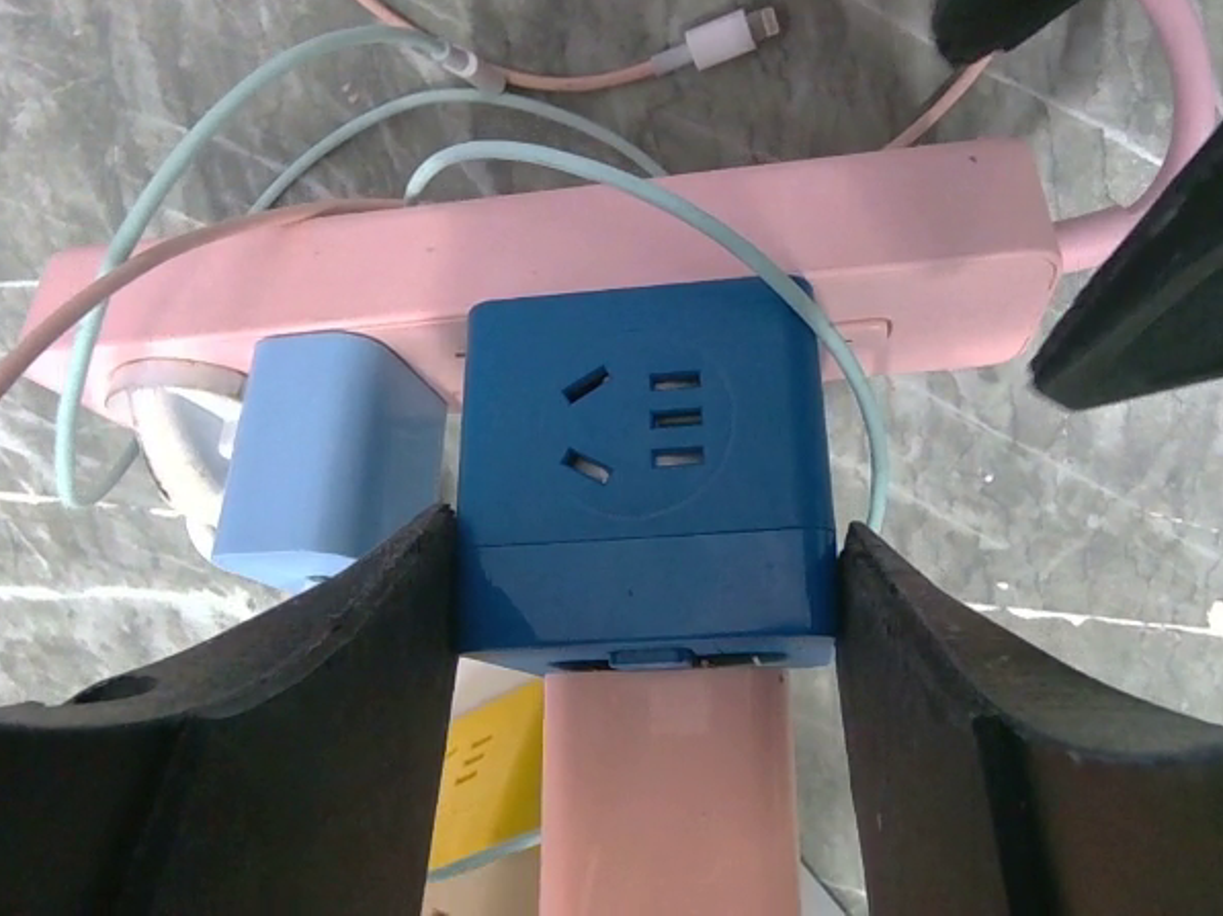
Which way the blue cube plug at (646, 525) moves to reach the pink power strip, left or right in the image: right.
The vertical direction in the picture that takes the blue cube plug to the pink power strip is up.
